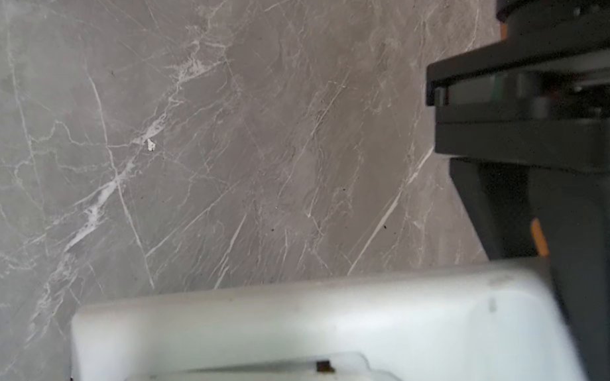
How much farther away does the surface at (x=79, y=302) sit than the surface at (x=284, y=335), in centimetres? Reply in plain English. My estimate is 14.9 cm.
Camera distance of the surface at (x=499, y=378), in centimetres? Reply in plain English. Looks like 11.7 cm.
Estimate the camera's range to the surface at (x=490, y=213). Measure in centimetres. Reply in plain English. Somewhere near 13.5 cm.
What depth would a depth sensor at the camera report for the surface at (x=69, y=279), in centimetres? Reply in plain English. The camera is 25.4 cm from the surface at (x=69, y=279).
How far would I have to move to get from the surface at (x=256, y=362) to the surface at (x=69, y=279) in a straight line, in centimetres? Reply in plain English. They're about 19.7 cm apart.
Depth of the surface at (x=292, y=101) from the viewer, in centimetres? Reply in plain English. Depth: 39.2 cm.
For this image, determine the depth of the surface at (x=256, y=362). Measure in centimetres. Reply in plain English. 10.8 cm, roughly.
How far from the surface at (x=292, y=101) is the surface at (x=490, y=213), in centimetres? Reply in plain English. Just about 27.6 cm.
